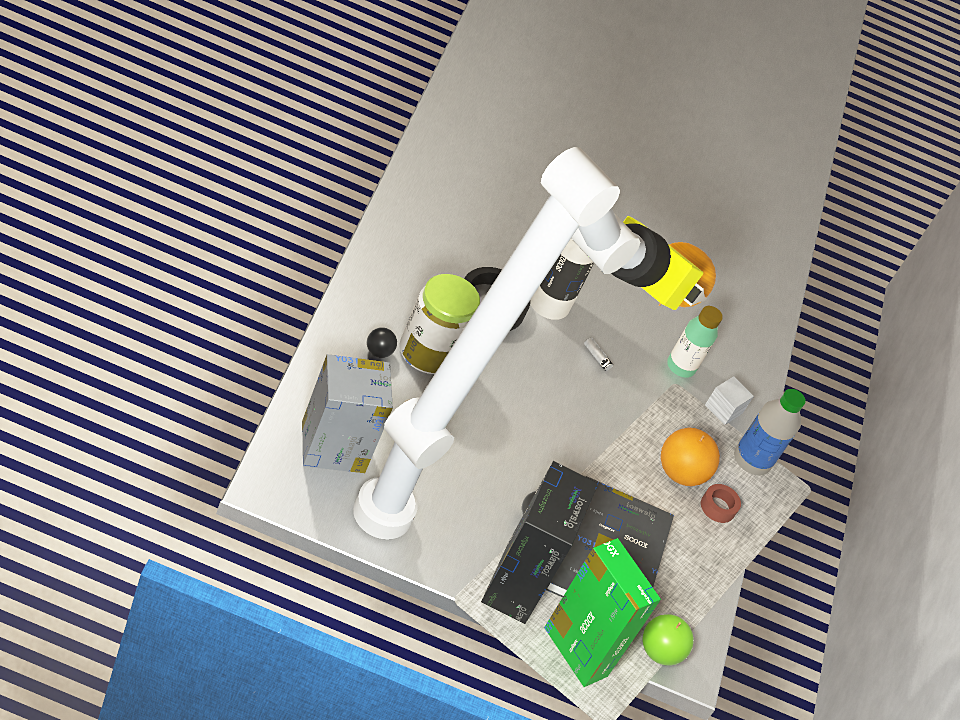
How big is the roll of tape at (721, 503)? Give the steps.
True size ≈ 4.8 cm
Endpoints: (705, 493), (735, 513)
Size in the image = sqrt((735 - 705)^2 + (513 - 493)^2) = 36 px
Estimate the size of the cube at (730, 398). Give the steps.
True size ≈ 5.6 cm
Endpoints: (715, 414), (743, 386)
Size in the image = sqrt((743 - 715)^2 + (414 - 386)^2) = 40 px
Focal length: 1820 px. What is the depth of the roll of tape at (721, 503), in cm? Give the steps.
Depth = focal length * true size / size in the image = 1820 * 4.8 / 36 = 242.7 cm
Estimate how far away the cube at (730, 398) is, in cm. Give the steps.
Depth = focal length * true size / size in the image = 1820 * 5.6 / 40 = 254.8 cm
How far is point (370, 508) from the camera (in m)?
2.176
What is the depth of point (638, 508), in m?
2.324
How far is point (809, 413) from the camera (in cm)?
345.5
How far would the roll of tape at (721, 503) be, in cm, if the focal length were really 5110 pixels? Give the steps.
Depth = focal length * true size / size in the image = 5110 * 4.8 / 36 = 681.3 cm
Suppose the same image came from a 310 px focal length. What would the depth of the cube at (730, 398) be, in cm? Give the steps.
Depth = focal length * true size / size in the image = 310 * 5.6 / 40 = 43.4 cm
